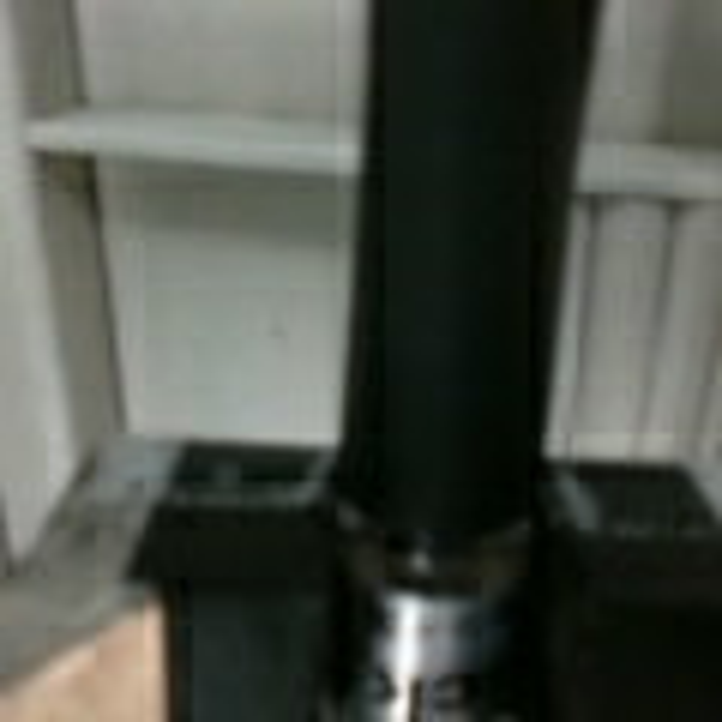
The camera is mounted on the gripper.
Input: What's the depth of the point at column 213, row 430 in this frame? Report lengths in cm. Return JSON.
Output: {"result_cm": 17.8}
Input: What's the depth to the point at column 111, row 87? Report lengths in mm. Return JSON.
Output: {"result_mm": 151}
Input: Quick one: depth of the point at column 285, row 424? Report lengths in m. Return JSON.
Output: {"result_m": 0.175}
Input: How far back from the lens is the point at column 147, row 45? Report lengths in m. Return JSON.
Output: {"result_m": 0.147}
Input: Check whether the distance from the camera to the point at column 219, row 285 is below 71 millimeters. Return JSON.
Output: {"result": false}
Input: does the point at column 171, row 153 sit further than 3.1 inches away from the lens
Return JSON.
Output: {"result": true}
